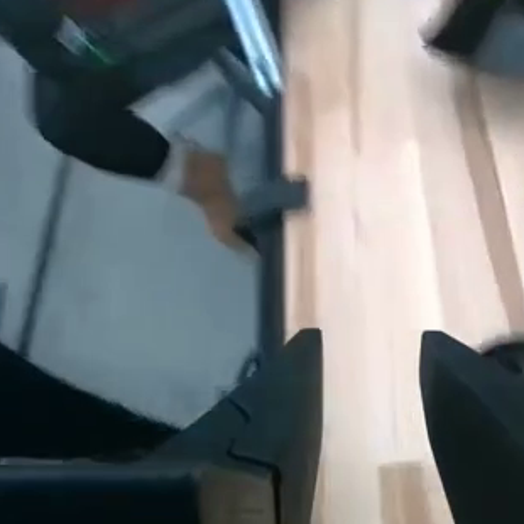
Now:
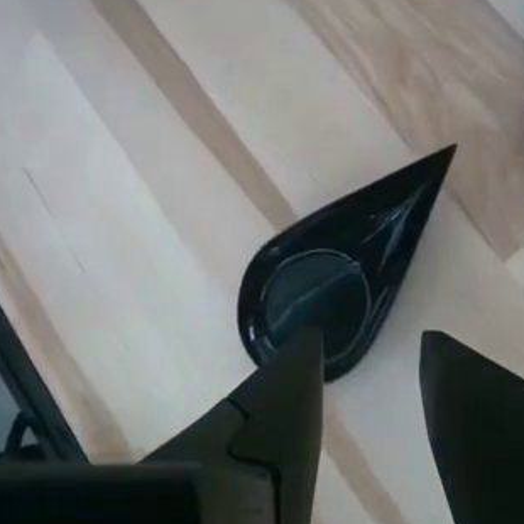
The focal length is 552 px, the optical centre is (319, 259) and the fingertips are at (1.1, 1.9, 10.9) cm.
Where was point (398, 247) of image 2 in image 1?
out of view
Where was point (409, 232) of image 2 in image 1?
out of view
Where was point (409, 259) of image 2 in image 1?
out of view
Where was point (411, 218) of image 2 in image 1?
out of view
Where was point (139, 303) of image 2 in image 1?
[384, 329]
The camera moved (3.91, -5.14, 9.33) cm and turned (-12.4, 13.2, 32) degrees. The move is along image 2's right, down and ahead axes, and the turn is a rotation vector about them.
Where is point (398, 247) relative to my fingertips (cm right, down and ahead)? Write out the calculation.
Match in image 1: out of view, so can't triangulate
Depth: about 16.6 cm
Right of the camera = (x - centre x) * depth / focal length = (398 - 319) * 16.6 / 552 = 2.4 cm
Down from the camera = (y - centre y) * depth / focal length = (247 - 259) * 16.6 / 552 = -0.4 cm
Offset = (right, down, depth) - fingertips = (2.4, -0.4, 16.6) - (1.1, 1.9, 10.9) = (1.3, -2.3, 5.7) cm
Is that point where the fingertips would close? no
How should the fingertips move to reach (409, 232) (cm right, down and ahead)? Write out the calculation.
Match in image 1: out of view, so can't triangulate
Depth: about 16.6 cm
Right of the camera = (x - centre x) * depth / focal length = (409 - 319) * 16.6 / 552 = 2.7 cm
Down from the camera = (y - centre y) * depth / focal length = (232 - 259) * 16.6 / 552 = -0.8 cm
Offset = (right, down, depth) - fingertips = (2.7, -0.8, 16.6) - (1.1, 1.9, 10.9) = (1.6, -2.7, 5.7) cm
Is that point where the fingertips would close? no
